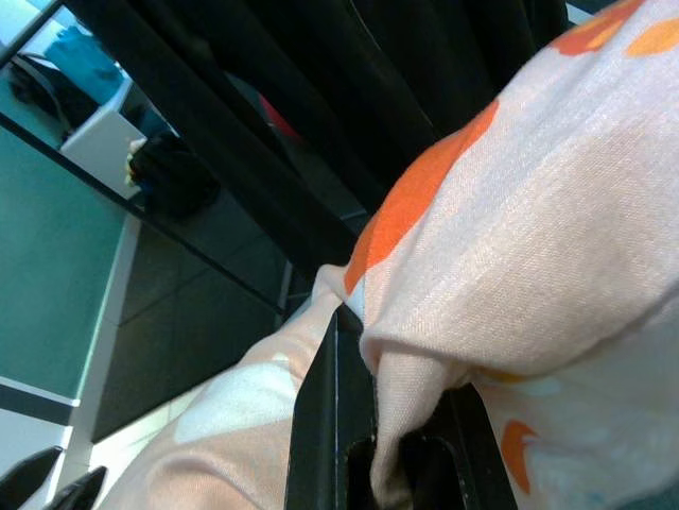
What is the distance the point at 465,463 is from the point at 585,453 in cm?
6.1

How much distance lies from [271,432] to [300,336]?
31 mm

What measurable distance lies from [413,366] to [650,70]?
5.5 cm

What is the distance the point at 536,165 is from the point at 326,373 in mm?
48

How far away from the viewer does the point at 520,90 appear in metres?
0.08

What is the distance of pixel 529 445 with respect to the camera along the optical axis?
0.10 meters

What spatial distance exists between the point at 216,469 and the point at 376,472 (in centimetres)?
5.2

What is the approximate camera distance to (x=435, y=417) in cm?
6.7

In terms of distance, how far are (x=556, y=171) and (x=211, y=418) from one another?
100mm

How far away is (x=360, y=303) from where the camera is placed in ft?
0.28

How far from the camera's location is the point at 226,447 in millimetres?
103

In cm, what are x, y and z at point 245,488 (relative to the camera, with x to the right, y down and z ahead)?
(-2.1, 5.2, 9.4)

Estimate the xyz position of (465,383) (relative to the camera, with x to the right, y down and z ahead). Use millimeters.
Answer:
(21, 22, 70)

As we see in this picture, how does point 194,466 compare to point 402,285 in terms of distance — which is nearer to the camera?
point 402,285

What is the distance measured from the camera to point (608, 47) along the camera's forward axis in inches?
2.82

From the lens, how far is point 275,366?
12.4cm

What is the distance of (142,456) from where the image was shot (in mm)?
113

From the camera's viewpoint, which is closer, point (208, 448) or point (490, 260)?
point (490, 260)

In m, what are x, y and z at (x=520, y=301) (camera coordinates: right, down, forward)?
(0.025, 0.007, 0.059)

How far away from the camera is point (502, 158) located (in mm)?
69
